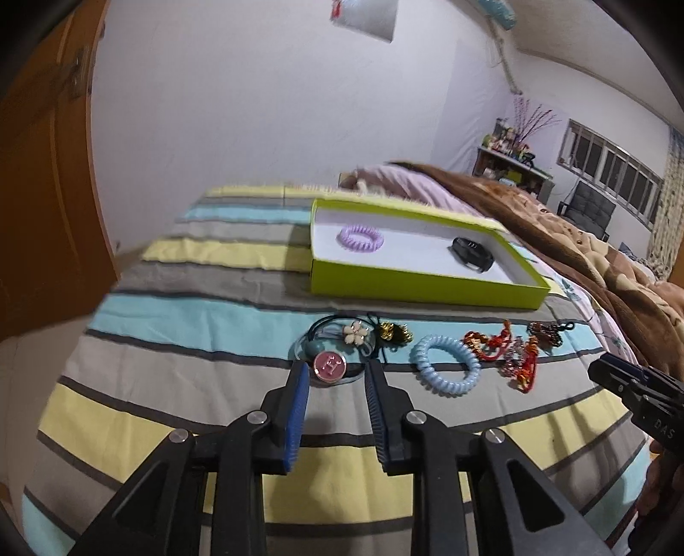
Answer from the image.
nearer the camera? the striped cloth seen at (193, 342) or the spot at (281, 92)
the striped cloth seen at (193, 342)
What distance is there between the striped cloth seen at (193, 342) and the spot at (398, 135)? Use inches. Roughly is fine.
68 in
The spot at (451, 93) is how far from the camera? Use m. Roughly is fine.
1.37 m
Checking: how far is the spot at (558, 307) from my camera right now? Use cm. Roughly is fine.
27 cm
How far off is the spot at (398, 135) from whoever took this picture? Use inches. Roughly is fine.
56 in
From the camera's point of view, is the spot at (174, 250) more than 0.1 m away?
yes
